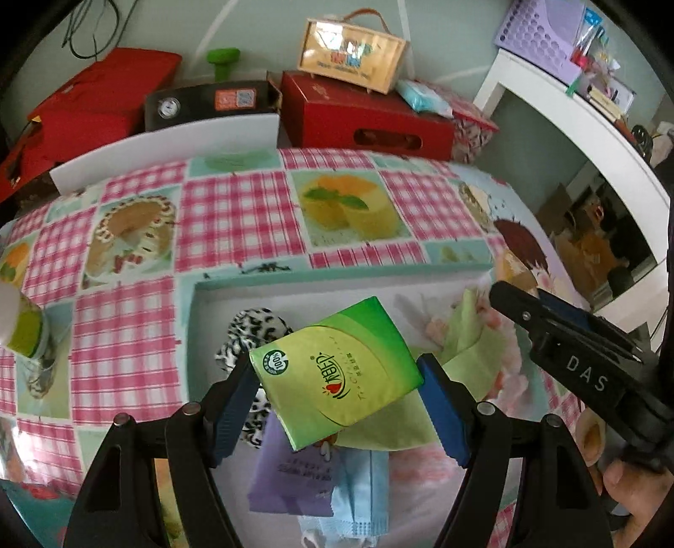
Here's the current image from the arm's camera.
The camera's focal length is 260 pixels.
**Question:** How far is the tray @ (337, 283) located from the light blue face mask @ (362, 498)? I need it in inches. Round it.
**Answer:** Straight line: 6 inches.

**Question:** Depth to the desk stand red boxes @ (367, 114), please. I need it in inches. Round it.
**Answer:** I'd say 15 inches.

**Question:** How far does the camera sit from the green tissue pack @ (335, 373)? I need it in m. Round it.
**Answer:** Close to 0.10 metres.

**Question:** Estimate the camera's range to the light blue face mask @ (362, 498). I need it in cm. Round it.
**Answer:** It's roughly 12 centimetres from the lens.

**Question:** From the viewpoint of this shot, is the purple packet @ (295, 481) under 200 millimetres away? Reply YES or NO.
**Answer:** YES.

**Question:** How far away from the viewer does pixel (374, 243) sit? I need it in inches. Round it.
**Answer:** Roughly 10 inches.

